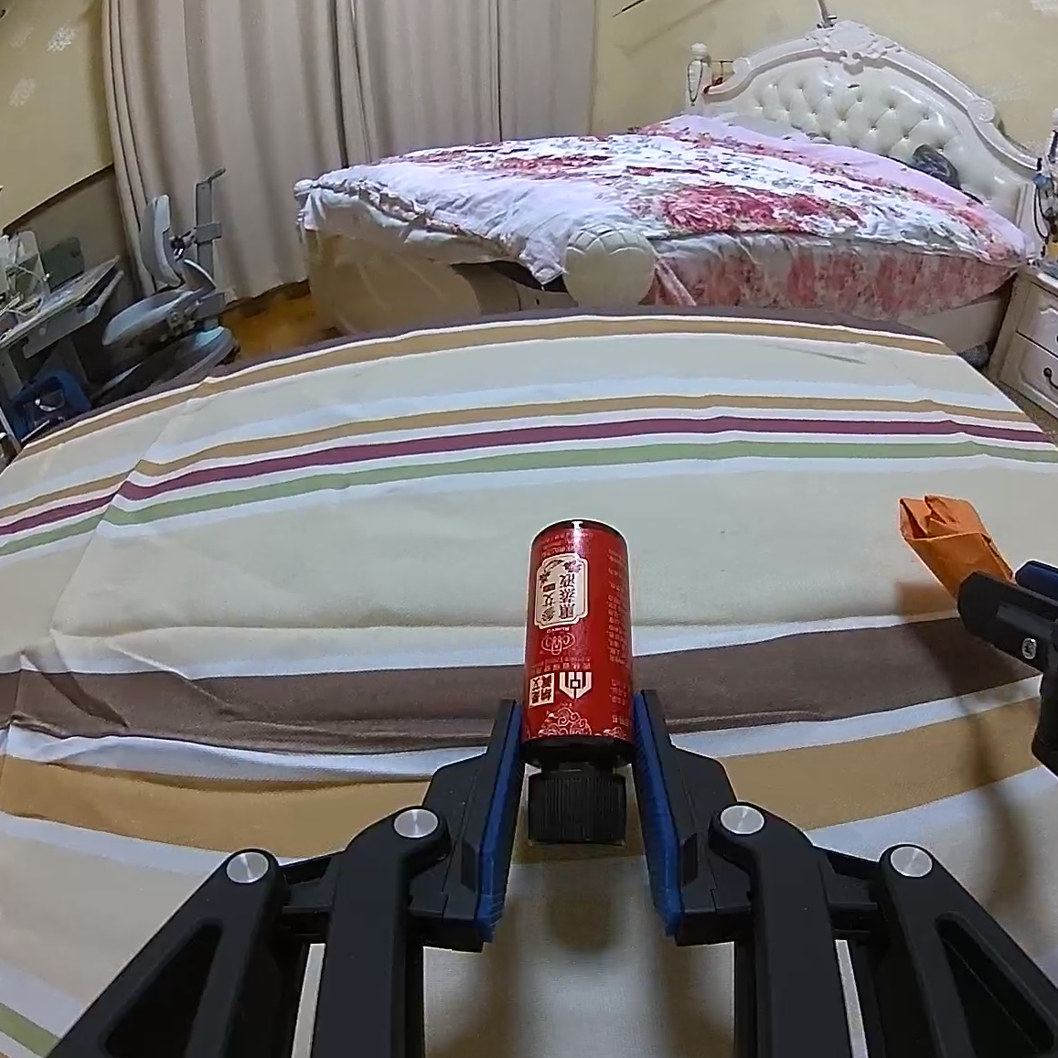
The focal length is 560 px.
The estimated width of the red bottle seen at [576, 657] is 2 cm.
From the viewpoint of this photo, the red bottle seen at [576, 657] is 11 cm away.
